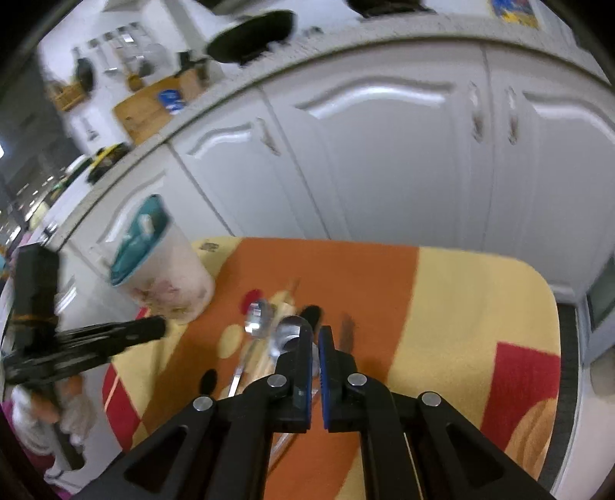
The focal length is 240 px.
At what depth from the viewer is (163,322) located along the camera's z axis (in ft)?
0.606

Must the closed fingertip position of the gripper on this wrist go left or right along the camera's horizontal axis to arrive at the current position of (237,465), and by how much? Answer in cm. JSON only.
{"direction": "left", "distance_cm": 1.9}

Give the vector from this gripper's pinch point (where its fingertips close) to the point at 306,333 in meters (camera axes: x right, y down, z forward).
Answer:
(-0.003, -0.007, -0.015)

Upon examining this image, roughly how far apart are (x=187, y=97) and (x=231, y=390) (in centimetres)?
119.6

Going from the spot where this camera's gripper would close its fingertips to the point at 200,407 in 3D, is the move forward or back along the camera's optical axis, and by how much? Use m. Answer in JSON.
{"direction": "back", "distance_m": 0.068}

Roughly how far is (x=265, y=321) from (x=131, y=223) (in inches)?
9.86

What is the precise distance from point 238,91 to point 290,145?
18.6 centimetres

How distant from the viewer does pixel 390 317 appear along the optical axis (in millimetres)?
196

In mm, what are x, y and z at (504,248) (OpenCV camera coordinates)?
(479, -62, 436)

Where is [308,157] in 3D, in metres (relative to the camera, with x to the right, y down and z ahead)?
(-0.003, -0.271, 0.511)

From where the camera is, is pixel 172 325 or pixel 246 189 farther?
pixel 246 189

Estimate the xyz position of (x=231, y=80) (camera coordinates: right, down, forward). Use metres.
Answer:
(-0.167, -0.414, 0.365)

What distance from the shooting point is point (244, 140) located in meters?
0.532

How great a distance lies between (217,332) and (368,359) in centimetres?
17.6

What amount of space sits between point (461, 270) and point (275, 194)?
1.888ft

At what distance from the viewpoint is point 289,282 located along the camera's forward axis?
0.268m

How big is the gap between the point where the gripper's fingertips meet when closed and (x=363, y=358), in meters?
0.076

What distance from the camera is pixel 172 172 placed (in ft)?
2.219

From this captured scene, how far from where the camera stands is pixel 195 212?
2.603ft

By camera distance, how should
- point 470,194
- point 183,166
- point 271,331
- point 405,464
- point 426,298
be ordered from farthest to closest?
point 183,166
point 470,194
point 271,331
point 426,298
point 405,464

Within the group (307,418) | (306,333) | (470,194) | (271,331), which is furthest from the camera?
(470,194)

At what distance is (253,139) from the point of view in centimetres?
51.9

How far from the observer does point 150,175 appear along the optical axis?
606 mm

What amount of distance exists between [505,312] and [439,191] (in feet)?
1.180

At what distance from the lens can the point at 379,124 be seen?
37.1 centimetres

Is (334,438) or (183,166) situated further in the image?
(183,166)
